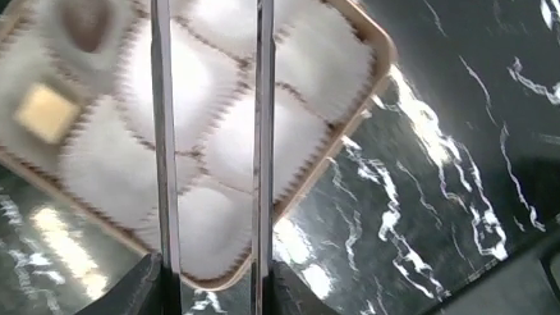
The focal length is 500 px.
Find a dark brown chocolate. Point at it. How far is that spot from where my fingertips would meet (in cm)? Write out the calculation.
Where the fingertips would meet: pixel (219, 272), depth ≈ 14.9 cm
Dark brown chocolate: pixel (86, 10), depth ≈ 29.0 cm
Forward = object depth - fingertip depth = 29.0 - 14.9 = 14.1 cm
Right of the fingertips ≈ -7.9 cm
Down from the fingertips ≈ -13.4 cm
Distance = √(forward² + right² + down²) = √(14.1² + (-7.9)² + (-13.4)²) = 21.0 cm
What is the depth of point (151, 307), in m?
0.106
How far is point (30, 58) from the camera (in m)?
0.285
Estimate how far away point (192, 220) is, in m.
0.330
